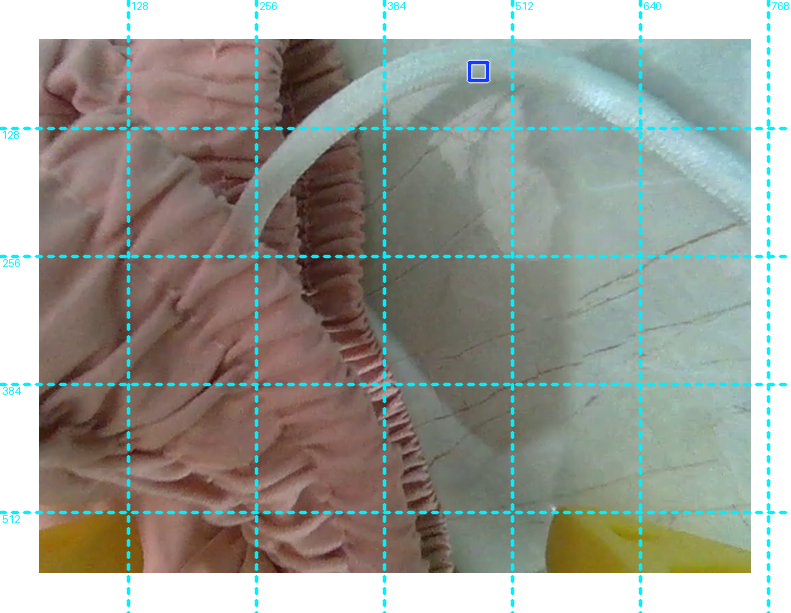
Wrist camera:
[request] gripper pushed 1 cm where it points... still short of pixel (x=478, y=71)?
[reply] Yes.
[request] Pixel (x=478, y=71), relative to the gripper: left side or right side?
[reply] right
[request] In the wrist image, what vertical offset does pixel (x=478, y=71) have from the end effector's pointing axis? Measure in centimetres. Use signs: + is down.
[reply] -7
